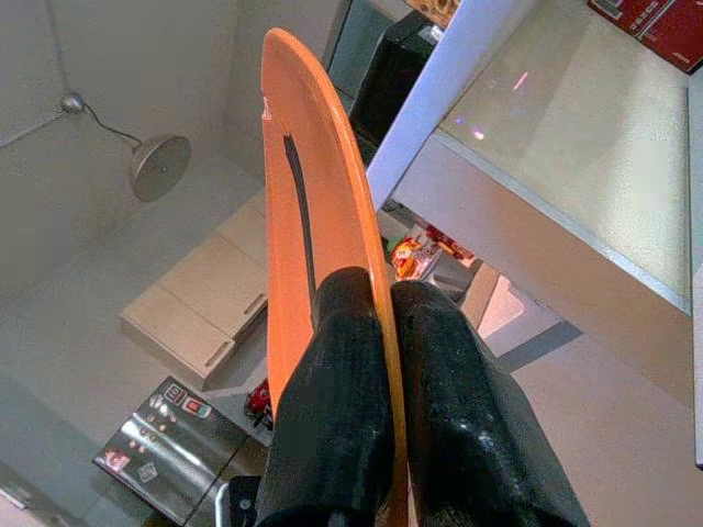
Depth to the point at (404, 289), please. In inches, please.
3.3 in
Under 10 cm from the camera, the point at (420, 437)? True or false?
True
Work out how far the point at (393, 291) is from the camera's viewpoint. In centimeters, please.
8.4 cm
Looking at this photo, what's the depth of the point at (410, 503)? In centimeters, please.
7.0 cm
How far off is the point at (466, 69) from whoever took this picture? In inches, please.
14.4 in
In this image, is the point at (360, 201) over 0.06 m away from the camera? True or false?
True
